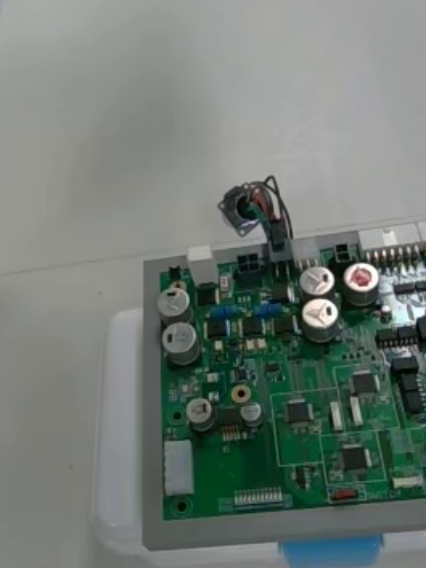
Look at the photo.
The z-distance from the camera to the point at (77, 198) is 62.3 centimetres.
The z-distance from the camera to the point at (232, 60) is 71.1 centimetres.
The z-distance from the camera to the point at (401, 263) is 34.1 centimetres.
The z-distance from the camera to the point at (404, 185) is 56.5 centimetres.
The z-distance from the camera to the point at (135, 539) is 32.9 centimetres.
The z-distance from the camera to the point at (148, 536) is 28.7 centimetres.
